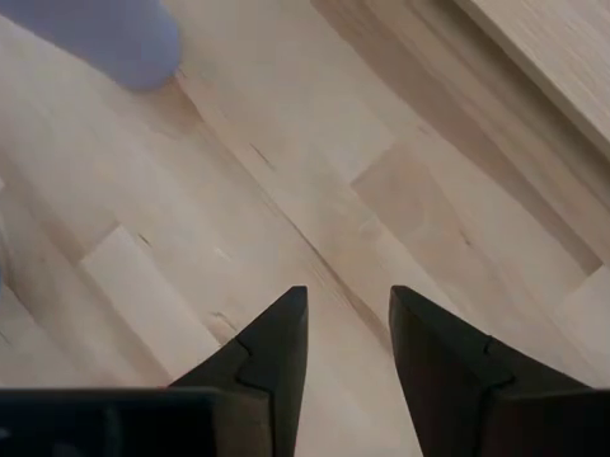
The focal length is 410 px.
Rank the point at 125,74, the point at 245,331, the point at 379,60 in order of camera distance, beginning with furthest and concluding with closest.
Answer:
1. the point at 379,60
2. the point at 125,74
3. the point at 245,331

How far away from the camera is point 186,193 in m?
0.291

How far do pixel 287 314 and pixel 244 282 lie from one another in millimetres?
203

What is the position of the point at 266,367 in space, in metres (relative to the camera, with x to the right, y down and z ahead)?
(-0.006, 0.022, 0.064)

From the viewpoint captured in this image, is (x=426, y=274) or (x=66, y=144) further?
(x=66, y=144)

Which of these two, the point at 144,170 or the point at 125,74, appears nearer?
the point at 125,74

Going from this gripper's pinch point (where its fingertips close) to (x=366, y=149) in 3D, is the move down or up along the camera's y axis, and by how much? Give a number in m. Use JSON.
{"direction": "up", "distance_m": 0.074}

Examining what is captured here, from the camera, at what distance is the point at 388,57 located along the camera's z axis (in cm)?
28.5

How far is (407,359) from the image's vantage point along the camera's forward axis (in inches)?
3.60

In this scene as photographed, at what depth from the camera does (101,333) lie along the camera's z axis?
0.953 feet

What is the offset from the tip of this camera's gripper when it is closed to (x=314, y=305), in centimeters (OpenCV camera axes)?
(-0.7, 3.2, 17.1)

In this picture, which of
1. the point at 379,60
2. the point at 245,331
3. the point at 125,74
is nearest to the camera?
the point at 245,331

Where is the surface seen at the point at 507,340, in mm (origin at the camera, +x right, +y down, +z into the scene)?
(134, 75, 269)

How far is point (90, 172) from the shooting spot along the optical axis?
0.297 m

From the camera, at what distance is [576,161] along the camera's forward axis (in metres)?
0.271

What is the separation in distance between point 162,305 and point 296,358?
233 mm

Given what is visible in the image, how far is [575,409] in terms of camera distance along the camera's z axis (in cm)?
4.2

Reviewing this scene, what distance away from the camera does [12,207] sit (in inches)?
11.84

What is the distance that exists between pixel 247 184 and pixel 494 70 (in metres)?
0.187

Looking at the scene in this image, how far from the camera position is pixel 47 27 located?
194 millimetres

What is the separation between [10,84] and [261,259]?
0.225m

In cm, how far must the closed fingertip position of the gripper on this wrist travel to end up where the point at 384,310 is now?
17.6

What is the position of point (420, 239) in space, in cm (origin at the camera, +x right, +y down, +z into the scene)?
(7.8, 0.7, 27.6)

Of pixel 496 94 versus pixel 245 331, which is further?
pixel 496 94

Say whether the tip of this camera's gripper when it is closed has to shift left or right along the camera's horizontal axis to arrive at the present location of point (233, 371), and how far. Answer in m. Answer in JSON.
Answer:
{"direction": "left", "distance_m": 0.024}

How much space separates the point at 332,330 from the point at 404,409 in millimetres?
71

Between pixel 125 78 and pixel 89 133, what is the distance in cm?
5.5
